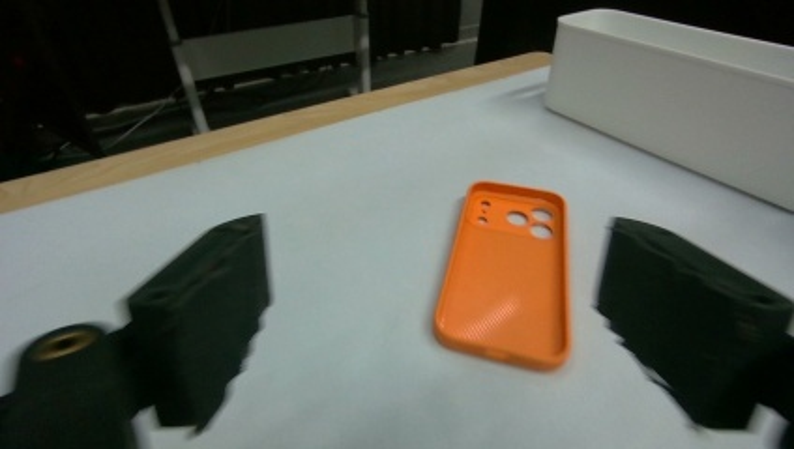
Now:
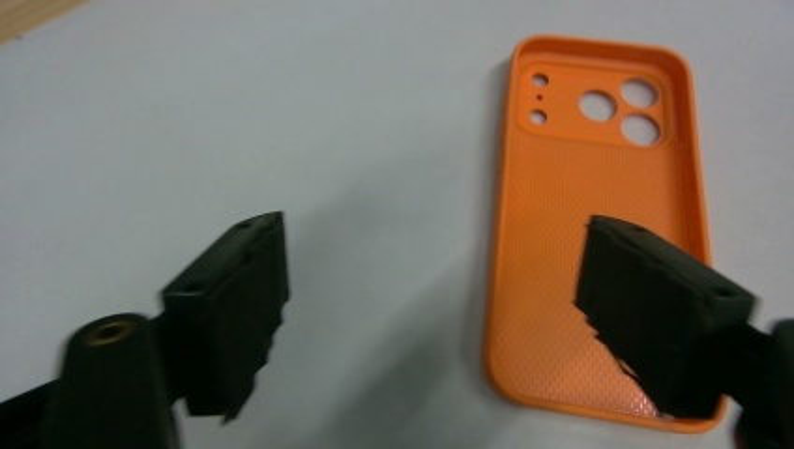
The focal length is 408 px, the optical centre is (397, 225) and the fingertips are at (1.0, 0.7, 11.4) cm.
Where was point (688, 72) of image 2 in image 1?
[565, 203]
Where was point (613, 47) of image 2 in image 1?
[526, 191]
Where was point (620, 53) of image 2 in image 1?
[532, 194]
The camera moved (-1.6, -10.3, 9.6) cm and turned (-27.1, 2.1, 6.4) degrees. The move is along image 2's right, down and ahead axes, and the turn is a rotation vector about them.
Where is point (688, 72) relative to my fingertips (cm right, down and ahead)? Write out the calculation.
Match in image 1: (565, 203)
Lens distortion: small
With the camera's turn undone = (565, 203) rotated by (27.1, -2.1, -6.4) degrees = (558, -32)
Disparity in x = 558 - 688 = -130 px
Pixels from centre = 558 - 397 = 161 px
Depth = (focal length * move right - pixels from centre * move ahead) / disparity = (408 * (-1.6) - 161 * 9.6) / (-130) = (-652.8 - 1545.6) / (-130) = -2198.4 / (-130) = 16.9 cm
Right of the camera ≈ 12.2 cm
Down from the camera ≈ -6.4 cm
From the fingertips = (right, down, depth) - fingertips = (12.2, -6.4, 16.9) - (1.0, 0.7, 11.4) = (11.2, -7.1, 5.5) cm
Between the fingers? no
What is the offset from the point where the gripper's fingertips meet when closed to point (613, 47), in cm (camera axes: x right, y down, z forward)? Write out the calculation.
Match in image 1: (526, 191)
Lens distortion: small
With the camera's turn undone = (526, 191) rotated by (27.1, -2.1, -6.4) degrees = (514, -44)
Disparity in x = 514 - 613 = -99 px
Pixels from centre = 514 - 397 = 117 px
Depth = (focal length * move right - pixels from centre * move ahead) / disparity = (408 * (-1.6) - 117 * 9.6) / (-99) = (-652.8 - 1123.2) / (-99) = -1776 / (-99) = 17.9 cm
Right of the camera ≈ 9.6 cm
Down from the camera ≈ -7.9 cm
From the fingertips = (right, down, depth) - fingertips = (9.6, -7.9, 17.9) - (1.0, 0.7, 11.4) = (8.6, -8.6, 6.5) cm
Between the fingers? no
